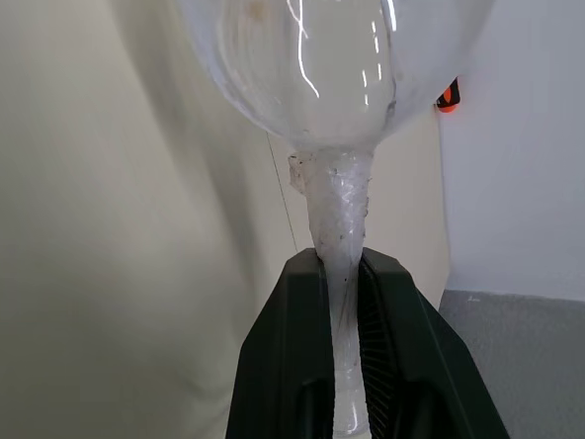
1. Who's farther from the camera here, the point at (397, 350) or the point at (333, 151)?
the point at (333, 151)
2. Who's farther from the camera here, the point at (566, 380) or the point at (336, 312)?
the point at (566, 380)
3. How far from the camera would you say the point at (136, 209) is?
96 millimeters
